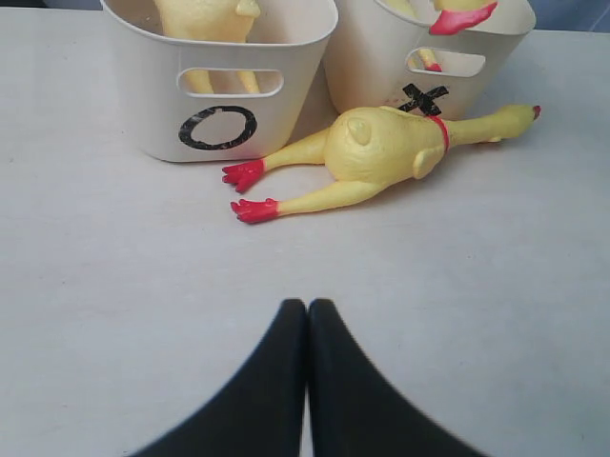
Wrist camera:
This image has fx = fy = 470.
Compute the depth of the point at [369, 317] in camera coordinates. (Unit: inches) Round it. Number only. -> 15
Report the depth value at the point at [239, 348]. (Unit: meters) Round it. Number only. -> 0.35
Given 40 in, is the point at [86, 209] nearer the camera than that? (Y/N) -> Y
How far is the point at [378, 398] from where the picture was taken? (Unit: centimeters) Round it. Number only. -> 7
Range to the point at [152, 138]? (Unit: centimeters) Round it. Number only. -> 40
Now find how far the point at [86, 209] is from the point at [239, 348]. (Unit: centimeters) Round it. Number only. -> 17
